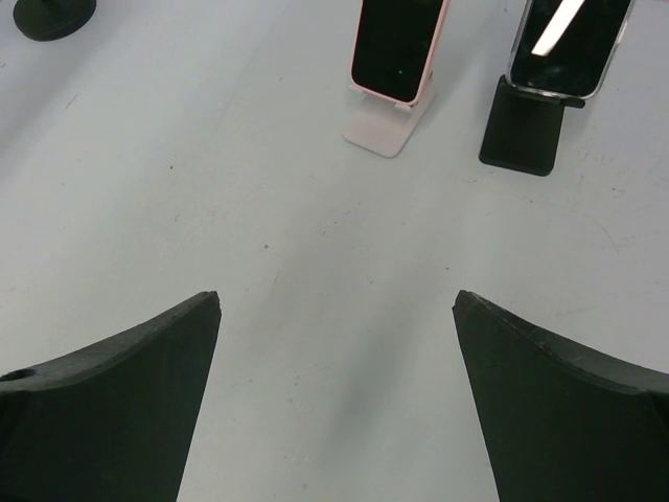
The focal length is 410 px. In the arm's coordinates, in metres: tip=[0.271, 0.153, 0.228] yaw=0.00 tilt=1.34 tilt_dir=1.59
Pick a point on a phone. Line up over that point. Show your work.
Phone: pixel (568, 39)
Going straight down, the gripper lands at: (370, 384)
Error right in the picture: about 0.175 m
Error up in the picture: about 0.244 m
Picture right, in the arm's axes = (cos(yaw), sin(yaw)) = (cos(0.00), sin(0.00)) = (1.000, 0.000)
Picture up, in the arm's axes = (-sin(yaw), cos(yaw)) = (0.000, 1.000)
Move = error right * picture right + error up * picture up = 0.175 * (1.000, 0.000) + 0.244 * (0.000, 1.000) = (0.175, 0.244) m
Goal = tip + move = (0.271, 0.153) + (0.175, 0.244) = (0.446, 0.397) m
Distance to move = sqrt(0.175^2 + 0.244^2) = 0.300 m
Lined up already (within 0.02 m)? 0.300 >= 0.02, so no
